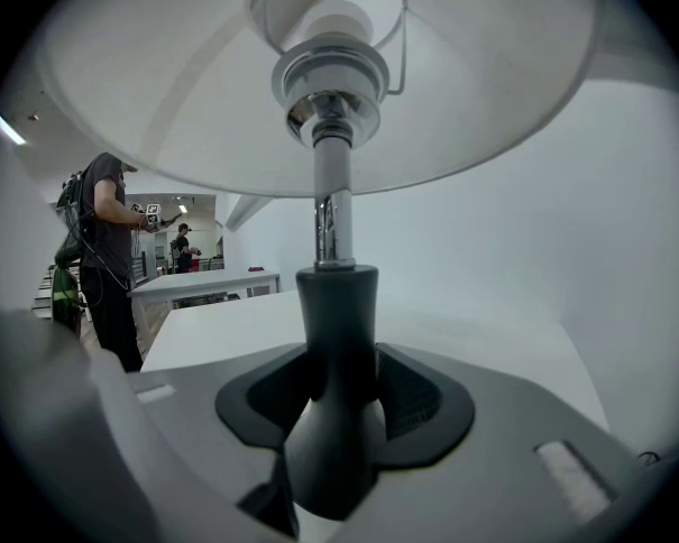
How much distance separates the camera from the lamp at column 332, row 227? Roughly is fine.
about 77 mm
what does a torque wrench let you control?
how tight a bolt gets
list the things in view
lamp, gripper, white tables, two people
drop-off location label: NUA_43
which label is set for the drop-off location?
The drop-off location label is NUA_43.
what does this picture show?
A wrist-camera view of a gripper at the stem of a lamp over a white table, with two people in the background.
Is the point at column 205, row 252 more remote from the camera than the point at column 300, row 206?
yes
Guess how far the bench at column 219, row 322 is from the lens. Roughly is fine.
about 360 mm
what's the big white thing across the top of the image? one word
Lampshade
